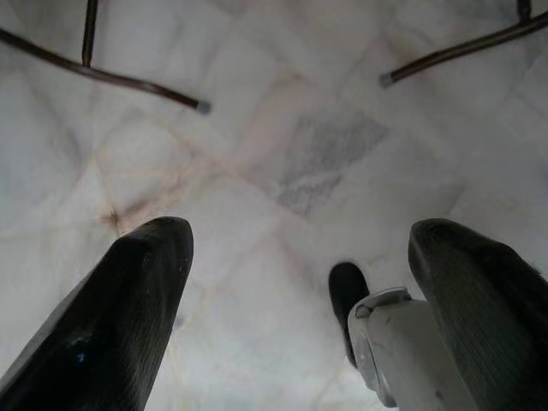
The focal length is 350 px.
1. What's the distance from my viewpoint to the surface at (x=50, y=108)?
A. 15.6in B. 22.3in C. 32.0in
C
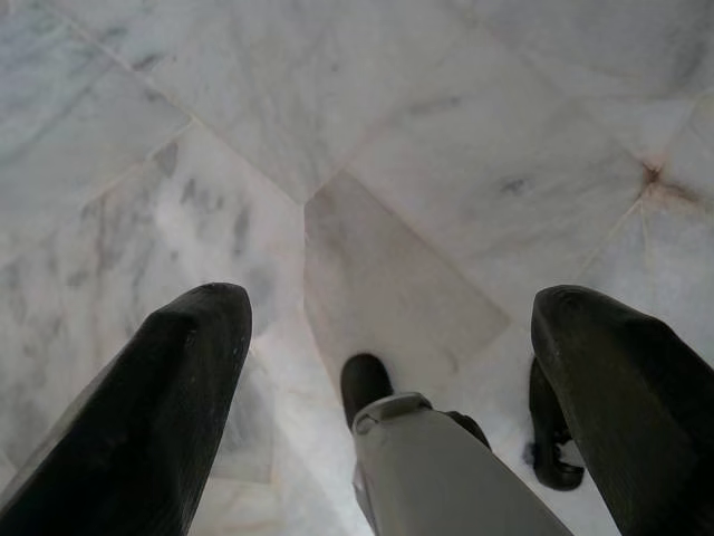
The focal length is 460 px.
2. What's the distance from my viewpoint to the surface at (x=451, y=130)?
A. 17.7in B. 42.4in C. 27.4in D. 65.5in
C
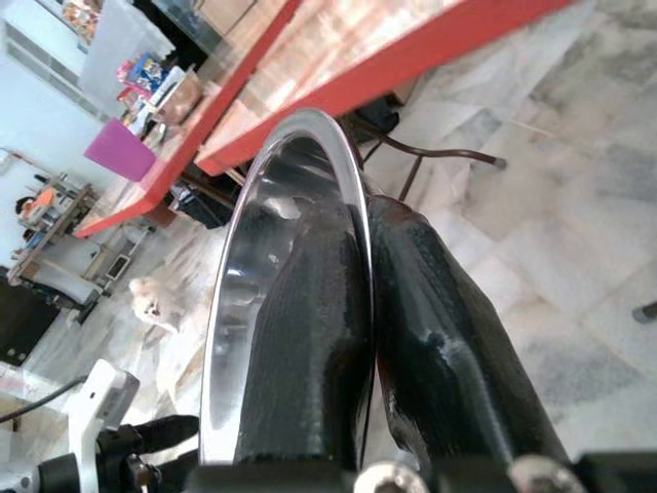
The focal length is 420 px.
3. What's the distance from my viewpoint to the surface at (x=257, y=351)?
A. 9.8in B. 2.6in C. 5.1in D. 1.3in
B
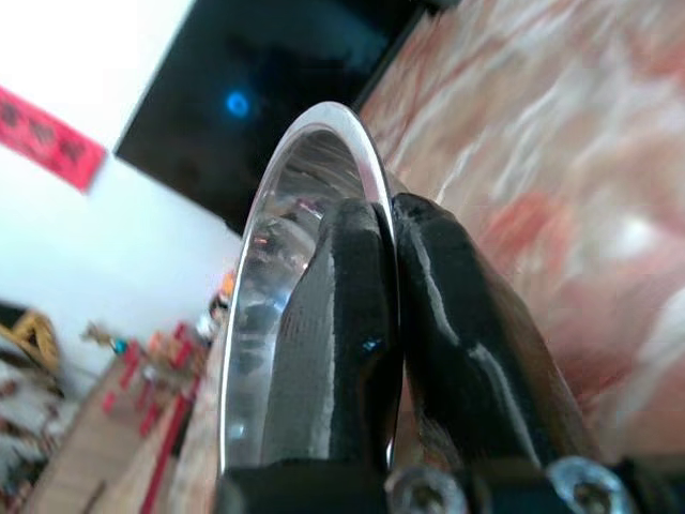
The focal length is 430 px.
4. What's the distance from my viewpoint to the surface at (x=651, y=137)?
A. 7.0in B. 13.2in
A
